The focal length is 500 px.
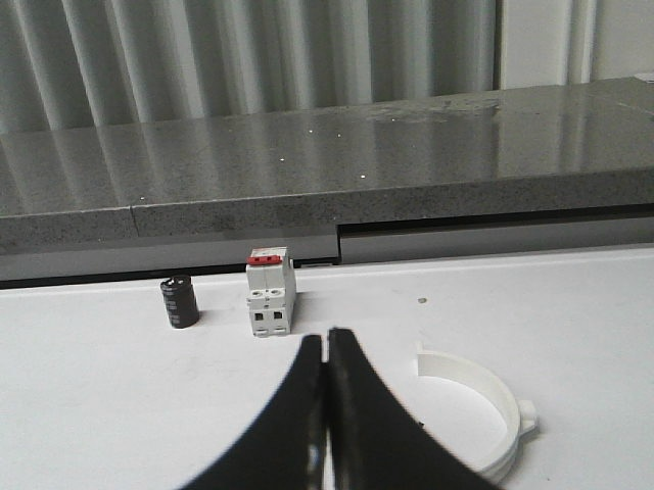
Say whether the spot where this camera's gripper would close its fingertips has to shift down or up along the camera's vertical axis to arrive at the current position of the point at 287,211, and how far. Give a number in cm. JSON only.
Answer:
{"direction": "up", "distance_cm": 5.6}

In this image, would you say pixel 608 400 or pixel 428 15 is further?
pixel 428 15

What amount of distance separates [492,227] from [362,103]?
55.2 centimetres

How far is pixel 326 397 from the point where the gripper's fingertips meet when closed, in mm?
30

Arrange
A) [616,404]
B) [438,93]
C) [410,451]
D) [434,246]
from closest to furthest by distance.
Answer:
[410,451]
[616,404]
[434,246]
[438,93]

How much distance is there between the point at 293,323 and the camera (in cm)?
49.3

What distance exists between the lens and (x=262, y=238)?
0.586 metres

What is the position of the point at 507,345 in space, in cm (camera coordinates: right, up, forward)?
(15.6, -9.5, 43.0)

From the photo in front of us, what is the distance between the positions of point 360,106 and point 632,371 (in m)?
0.745

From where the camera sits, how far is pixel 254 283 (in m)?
0.473

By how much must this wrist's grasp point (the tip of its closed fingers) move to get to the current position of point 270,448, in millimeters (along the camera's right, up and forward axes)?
(-10, 2, -46)

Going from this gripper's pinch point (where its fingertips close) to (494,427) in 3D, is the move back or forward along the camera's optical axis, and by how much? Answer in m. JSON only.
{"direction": "forward", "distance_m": 0.233}

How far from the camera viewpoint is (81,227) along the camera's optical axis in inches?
22.79

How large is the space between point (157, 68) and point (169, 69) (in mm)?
23

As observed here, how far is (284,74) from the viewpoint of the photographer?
1061 millimetres

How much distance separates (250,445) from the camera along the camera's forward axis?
0.071m

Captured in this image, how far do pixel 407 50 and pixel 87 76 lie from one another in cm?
65.8

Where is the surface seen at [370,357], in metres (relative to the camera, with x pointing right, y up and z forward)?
(0.040, -0.107, 0.433)

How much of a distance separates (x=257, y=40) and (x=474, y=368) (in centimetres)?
84.2

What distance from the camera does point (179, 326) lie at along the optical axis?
50.6 cm

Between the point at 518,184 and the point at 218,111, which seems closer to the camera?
the point at 518,184

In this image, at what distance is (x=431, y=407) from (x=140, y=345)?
281mm

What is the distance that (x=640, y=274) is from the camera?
0.513 metres

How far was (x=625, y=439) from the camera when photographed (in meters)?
0.328

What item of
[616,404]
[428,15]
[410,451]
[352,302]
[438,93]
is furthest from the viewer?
[438,93]

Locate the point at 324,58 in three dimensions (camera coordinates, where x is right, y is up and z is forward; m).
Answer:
(0.002, 0.356, 1.029)
